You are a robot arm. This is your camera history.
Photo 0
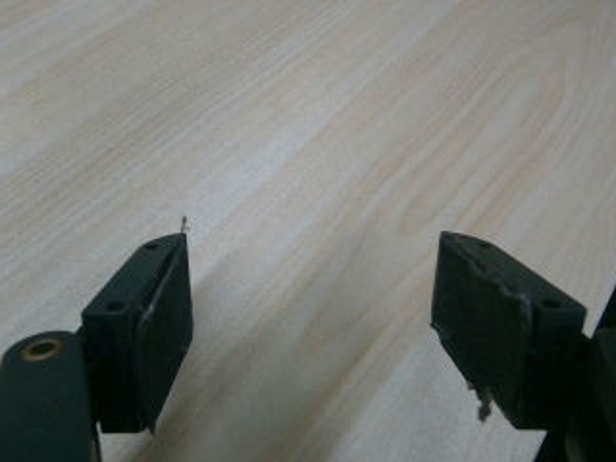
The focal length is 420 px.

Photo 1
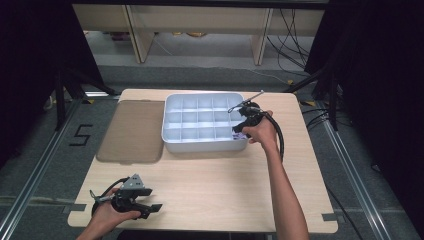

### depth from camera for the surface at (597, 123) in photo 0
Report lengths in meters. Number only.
0.178

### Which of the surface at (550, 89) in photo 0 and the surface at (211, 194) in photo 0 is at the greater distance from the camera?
surface at (550, 89) in photo 0

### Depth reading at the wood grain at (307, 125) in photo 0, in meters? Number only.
0.146

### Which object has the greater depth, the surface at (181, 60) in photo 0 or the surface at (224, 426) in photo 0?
surface at (181, 60) in photo 0

